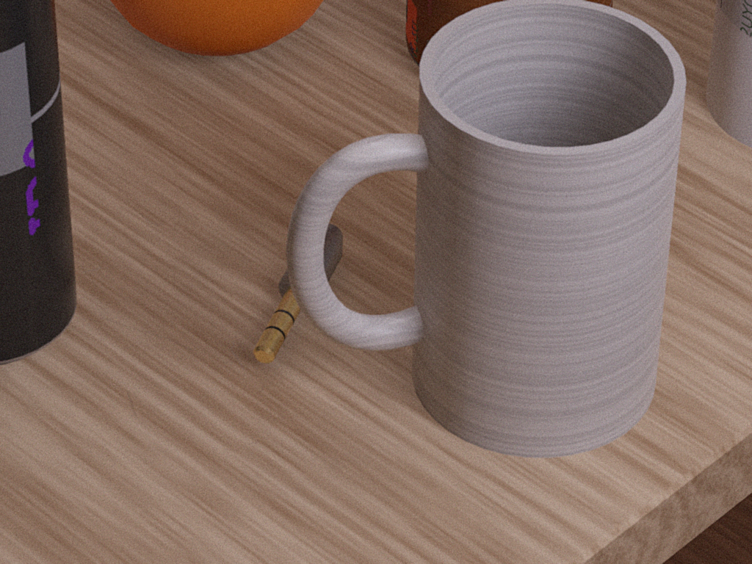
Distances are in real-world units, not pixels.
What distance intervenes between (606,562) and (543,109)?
12.6 centimetres

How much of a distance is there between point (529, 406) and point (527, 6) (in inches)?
4.23

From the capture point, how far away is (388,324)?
0.77 meters

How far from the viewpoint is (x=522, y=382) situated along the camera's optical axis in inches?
29.86

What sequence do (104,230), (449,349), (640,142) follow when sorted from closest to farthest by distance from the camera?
(640,142), (449,349), (104,230)

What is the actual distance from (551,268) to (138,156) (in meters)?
0.19

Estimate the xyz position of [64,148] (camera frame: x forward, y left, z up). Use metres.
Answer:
(0.779, 0.086, 0.037)

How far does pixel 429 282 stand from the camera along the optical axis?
2.492 ft

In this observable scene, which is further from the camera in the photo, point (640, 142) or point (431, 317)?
point (431, 317)

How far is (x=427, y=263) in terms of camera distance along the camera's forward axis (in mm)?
757

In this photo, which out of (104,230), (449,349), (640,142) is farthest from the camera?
(104,230)

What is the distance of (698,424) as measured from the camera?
787mm

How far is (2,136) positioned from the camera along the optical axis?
74.8 centimetres

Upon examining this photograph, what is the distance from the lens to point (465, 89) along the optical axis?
0.77 m

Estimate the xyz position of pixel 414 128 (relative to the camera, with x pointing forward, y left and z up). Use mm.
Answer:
(889, -12, 48)

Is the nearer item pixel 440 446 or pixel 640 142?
pixel 640 142

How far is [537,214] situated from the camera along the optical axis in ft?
2.36

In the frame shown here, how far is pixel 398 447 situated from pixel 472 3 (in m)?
0.16

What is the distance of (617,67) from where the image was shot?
763 millimetres

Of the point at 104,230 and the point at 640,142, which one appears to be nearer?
the point at 640,142

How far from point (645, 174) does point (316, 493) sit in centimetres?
12.7

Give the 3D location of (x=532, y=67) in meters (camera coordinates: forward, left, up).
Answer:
(0.772, -0.042, 0.058)

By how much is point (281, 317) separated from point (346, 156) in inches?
3.39
